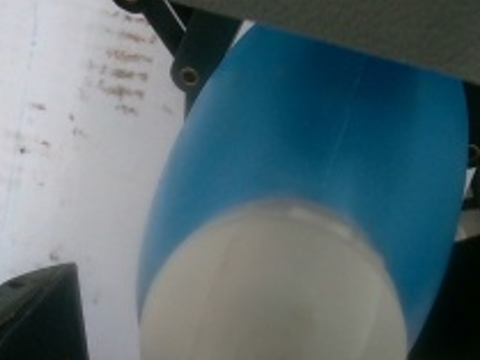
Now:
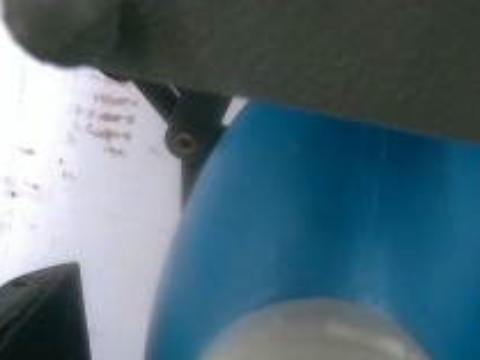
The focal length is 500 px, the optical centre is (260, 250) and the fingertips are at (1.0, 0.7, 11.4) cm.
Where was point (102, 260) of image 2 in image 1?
[110, 219]
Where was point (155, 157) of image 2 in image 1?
[167, 116]
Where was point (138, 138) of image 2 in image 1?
[152, 96]
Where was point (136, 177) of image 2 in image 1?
[147, 137]
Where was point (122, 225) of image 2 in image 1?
[132, 186]
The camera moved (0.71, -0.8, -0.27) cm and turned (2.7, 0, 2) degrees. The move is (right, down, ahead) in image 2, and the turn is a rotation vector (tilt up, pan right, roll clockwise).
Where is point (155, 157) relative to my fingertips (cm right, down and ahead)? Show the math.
Match in image 1: (167, 116)
Lens distortion: small
Without the rotation = (167, 116) rotated by (-2.7, 0, -2) degrees = (164, 144)
Disparity in y = 144 - 157 = -13 px
Pixels from centre = 144 - 250 = -106 px
Depth = (focal length * move down - pixels from centre * move ahead) / disparity = (500 * (-0.8) - (-106) * (-0.27)) / (-13) = (-400 - 28.62) / (-13) = -428.62 / (-13) = 33.0 cm
Right of the camera = (x - centre x) * depth / focal length = (155 - 260) * 33.0 / 500 = -6.9 cm
Down from the camera = (y - centre y) * depth / focal length = (157 - 250) * 33.0 / 500 = -6.1 cm
Offset = (right, down, depth) - fingertips = (-6.9, -6.1, 33.0) - (1.0, 0.7, 11.4) = (-7.9, -6.8, 21.6) cm
Would the fingertips close on that exact spot? no
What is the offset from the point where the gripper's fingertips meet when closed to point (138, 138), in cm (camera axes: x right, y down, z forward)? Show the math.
Match in image 1: (152, 96)
Lens distortion: small, but the shift is too small to rely on once the turn is undone
Depth: about 33.4 cm
Right of the camera = (x - centre x) * depth / focal length = (138 - 260) * 33.4 / 500 = -8.1 cm
Down from the camera = (y - centre y) * depth / focal length = (138 - 250) * 33.4 / 500 = -7.5 cm
Offset = (right, down, depth) - fingertips = (-8.1, -7.5, 33.4) - (1.0, 0.7, 11.4) = (-9.1, -8.2, 22.0) cm
Would the fingertips close on that exact spot? no
